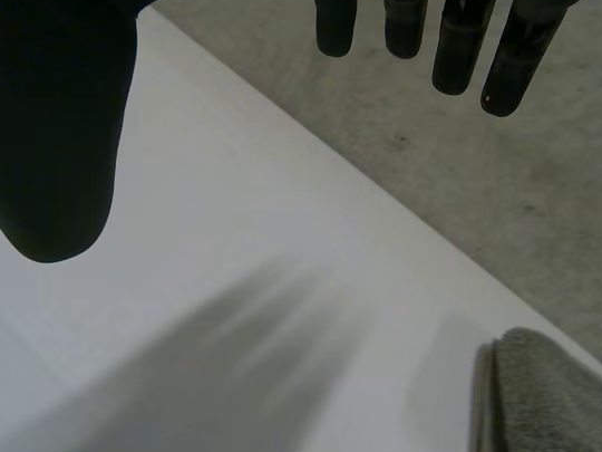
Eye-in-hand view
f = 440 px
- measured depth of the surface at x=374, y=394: 28.8 cm
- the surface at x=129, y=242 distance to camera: 27.9 cm
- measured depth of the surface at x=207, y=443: 20.5 cm
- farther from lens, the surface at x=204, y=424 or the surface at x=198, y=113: The surface at x=198, y=113
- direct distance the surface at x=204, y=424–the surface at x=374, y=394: 12.2 cm
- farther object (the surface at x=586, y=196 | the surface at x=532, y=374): The surface at x=586, y=196
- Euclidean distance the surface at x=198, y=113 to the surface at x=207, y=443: 37.7 cm
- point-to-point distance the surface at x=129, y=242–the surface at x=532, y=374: 29.1 cm
